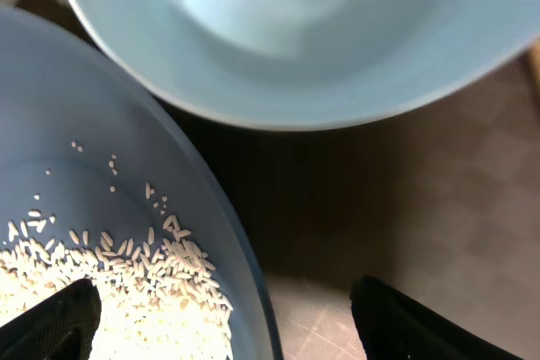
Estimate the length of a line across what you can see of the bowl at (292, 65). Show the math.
Actual size ≈ 7.6 cm
Opposite edges: (120, 65), (497, 65)
Apparent size = 497 - 120 = 377 px
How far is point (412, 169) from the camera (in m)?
0.105
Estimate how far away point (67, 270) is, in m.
0.134
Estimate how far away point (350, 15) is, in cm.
10.3
